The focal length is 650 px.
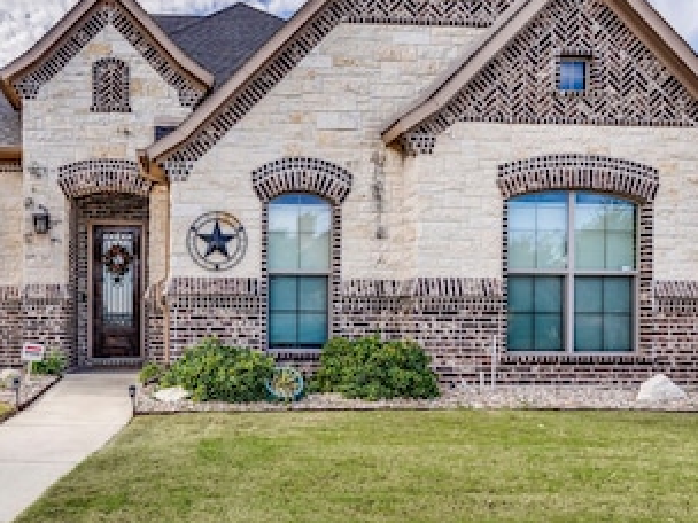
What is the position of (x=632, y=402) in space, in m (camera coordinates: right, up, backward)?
(3.76, -2.00, -9.99)

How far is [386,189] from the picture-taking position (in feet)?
34.9

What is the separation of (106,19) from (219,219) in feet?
15.7

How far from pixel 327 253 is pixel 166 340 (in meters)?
2.87

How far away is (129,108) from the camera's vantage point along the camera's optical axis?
11.6 m

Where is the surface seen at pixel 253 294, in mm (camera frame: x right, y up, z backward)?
(-1491, -512, -9872)

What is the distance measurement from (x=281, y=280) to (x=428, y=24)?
15.9 ft

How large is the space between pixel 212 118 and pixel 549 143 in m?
5.04

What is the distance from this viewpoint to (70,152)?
1126 cm

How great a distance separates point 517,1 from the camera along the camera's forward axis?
11292 millimetres

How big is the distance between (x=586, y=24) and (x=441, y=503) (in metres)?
8.64

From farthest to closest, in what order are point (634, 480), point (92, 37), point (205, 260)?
point (92, 37), point (205, 260), point (634, 480)

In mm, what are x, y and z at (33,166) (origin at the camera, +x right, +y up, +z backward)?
(-5727, 1775, -11044)

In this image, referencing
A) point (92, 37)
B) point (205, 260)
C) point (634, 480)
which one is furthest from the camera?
point (92, 37)

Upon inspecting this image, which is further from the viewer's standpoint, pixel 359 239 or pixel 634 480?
pixel 359 239

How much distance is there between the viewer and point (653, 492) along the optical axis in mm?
5448

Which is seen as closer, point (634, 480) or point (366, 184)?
point (634, 480)

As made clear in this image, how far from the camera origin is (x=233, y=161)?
393 inches

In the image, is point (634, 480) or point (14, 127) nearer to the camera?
point (634, 480)

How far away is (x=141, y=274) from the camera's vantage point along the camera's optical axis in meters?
12.7

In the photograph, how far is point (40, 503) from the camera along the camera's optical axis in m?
4.14

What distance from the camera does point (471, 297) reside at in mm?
10241

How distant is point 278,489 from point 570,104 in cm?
822
